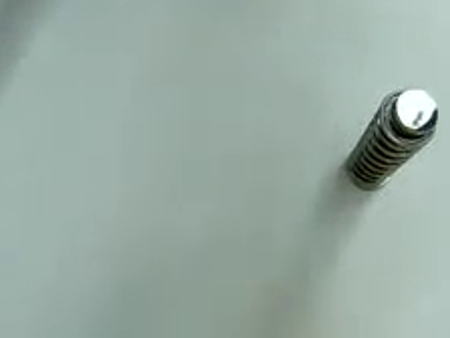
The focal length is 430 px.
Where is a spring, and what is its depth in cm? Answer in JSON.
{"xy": [402, 123], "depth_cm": 10.1}
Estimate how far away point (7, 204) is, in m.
0.16
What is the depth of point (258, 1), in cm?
17.1
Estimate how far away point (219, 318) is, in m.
0.15
